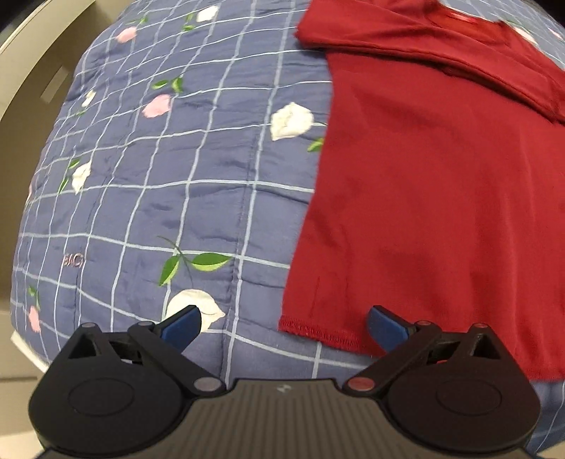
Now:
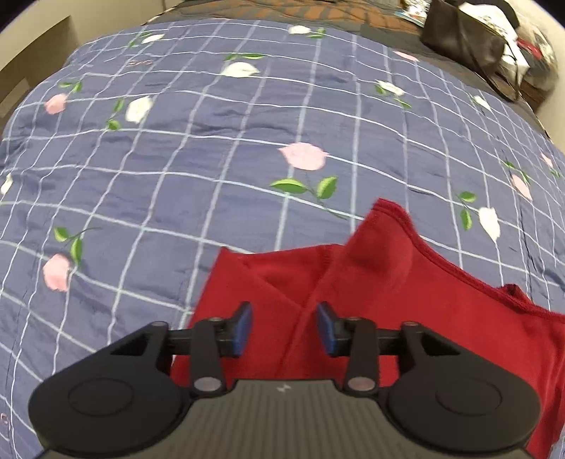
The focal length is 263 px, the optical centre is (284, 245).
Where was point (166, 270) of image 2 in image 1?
[256, 71]
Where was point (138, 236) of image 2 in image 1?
[230, 63]
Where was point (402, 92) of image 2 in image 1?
out of view
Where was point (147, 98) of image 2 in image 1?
[211, 8]
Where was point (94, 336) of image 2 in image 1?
[196, 122]
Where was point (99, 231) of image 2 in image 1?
[196, 70]
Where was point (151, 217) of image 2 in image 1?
[238, 53]
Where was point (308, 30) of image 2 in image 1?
out of view
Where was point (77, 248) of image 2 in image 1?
[177, 84]
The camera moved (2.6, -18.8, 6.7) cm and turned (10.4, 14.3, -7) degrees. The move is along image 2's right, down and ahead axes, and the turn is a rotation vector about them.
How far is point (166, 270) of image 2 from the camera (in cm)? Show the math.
In image 1: (256, 71)
Lens distortion: too large to triangulate
Depth by eye ~ 21.6 cm
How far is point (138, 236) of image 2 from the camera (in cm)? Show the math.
In image 1: (230, 63)
Lens distortion: too large to triangulate
Depth by eye ~ 22.5 cm
